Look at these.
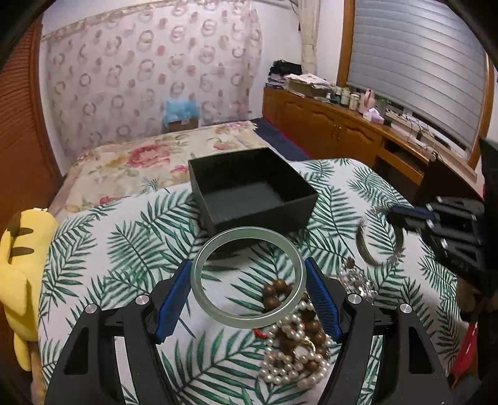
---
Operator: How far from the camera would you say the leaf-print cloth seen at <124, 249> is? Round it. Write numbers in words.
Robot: Twenty centimetres.
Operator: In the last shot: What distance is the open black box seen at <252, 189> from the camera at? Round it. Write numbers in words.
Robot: Thirty centimetres.
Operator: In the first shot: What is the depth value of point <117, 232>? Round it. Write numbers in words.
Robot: Twenty-two centimetres.
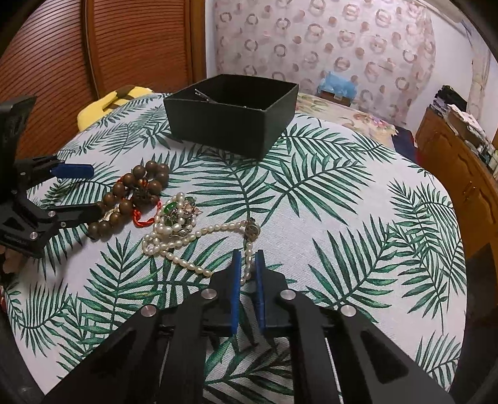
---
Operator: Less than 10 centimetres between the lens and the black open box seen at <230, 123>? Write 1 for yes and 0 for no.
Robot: 0
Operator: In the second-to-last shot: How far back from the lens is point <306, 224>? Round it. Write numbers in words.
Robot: Twenty-five centimetres.
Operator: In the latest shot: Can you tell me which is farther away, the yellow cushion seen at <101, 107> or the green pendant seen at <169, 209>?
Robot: The yellow cushion.
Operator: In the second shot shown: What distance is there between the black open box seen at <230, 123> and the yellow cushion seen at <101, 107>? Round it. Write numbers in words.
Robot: Sixty-five centimetres.
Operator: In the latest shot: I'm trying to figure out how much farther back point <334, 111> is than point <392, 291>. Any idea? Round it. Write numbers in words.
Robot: Ninety-one centimetres.
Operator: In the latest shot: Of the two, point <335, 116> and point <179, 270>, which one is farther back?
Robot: Point <335, 116>.
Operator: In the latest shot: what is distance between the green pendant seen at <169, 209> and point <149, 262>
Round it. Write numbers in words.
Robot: Four centimetres.
